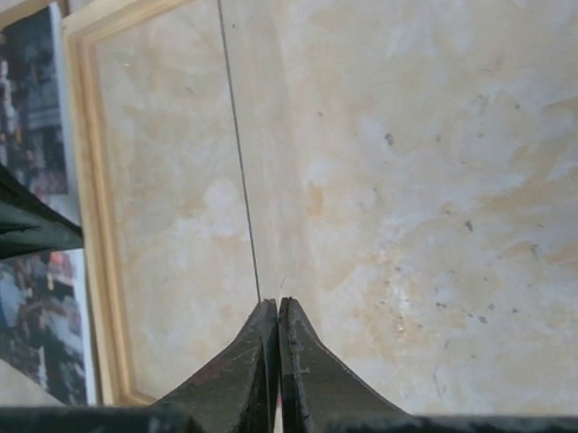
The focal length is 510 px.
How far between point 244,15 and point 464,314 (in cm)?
20.6

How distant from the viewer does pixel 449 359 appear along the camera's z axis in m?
0.24

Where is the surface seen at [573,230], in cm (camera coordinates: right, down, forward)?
(11.1, 0.5, 19.7)

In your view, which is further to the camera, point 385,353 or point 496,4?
point 385,353

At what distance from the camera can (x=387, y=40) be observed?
243 millimetres

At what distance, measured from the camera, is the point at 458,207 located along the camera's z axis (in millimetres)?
228

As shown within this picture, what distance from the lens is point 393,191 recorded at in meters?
0.25

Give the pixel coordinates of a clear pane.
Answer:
[229,144]

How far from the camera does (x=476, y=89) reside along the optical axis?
217 mm

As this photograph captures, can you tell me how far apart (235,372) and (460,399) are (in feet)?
0.60

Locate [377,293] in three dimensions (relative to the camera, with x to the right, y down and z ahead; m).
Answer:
(0.045, 0.040, 0.262)

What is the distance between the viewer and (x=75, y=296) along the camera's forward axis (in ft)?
1.62

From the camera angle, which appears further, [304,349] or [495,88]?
[495,88]

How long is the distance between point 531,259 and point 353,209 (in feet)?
0.30

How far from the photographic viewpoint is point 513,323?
216mm

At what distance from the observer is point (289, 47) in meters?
0.28

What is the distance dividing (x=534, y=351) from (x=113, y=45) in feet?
1.18

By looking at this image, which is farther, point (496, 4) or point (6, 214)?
point (6, 214)
